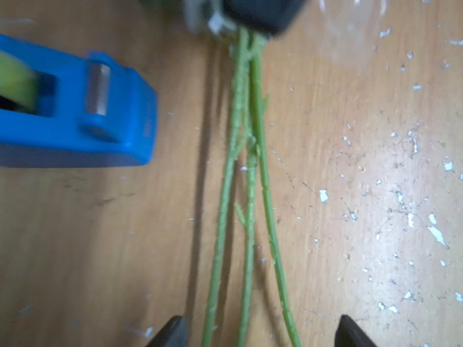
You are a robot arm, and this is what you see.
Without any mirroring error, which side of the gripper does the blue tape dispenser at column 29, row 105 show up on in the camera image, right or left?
left

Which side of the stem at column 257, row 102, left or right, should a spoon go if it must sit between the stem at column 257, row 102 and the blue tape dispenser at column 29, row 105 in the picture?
left

